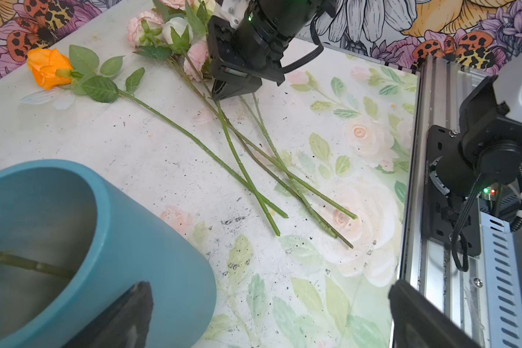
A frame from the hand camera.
Tell me the distance from the viewpoint to the leaning stem seen at <8, 260>.
Answer: The image puts the leaning stem seen at <8, 260> at a depth of 10.3cm.
Shift the hand to face the leaning stem seen at <8, 260>: how much over and up or down?
Answer: Aiming the tool tip at the leaning stem seen at <8, 260> without moving forward requires 11.2cm left and 0.5cm up.
